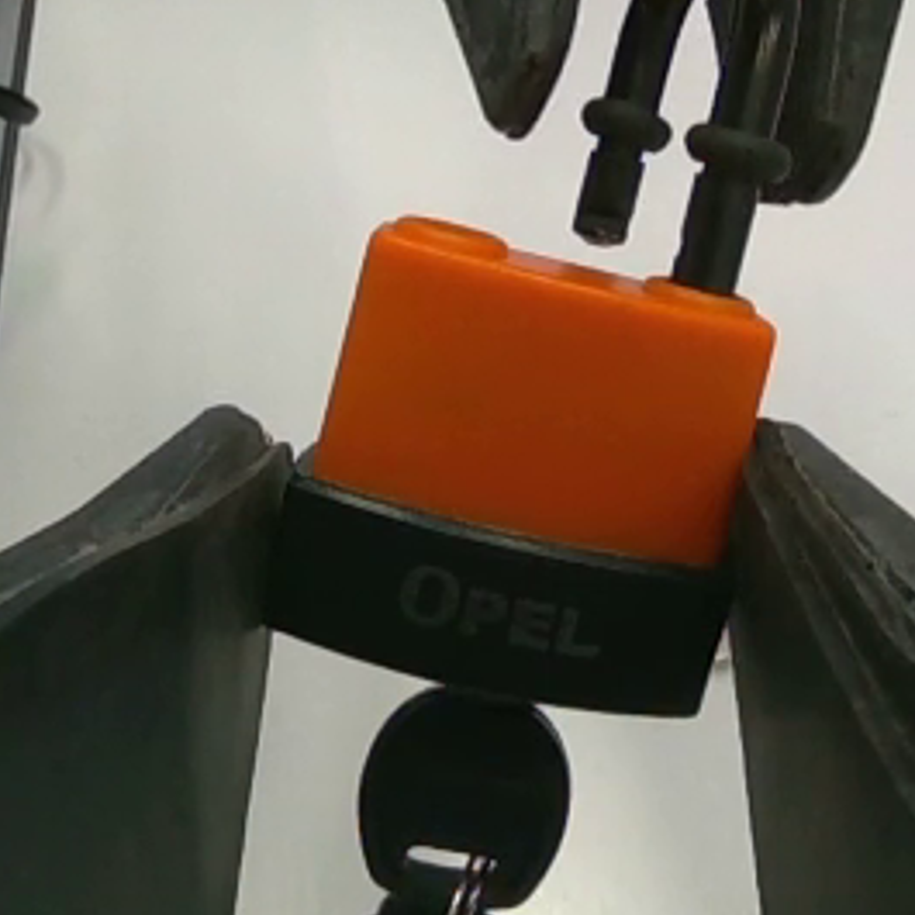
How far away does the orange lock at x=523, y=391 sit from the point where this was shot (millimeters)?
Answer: 132mm.
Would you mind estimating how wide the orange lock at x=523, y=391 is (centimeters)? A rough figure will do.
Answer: 3cm.
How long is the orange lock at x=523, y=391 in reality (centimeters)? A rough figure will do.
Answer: 4cm.
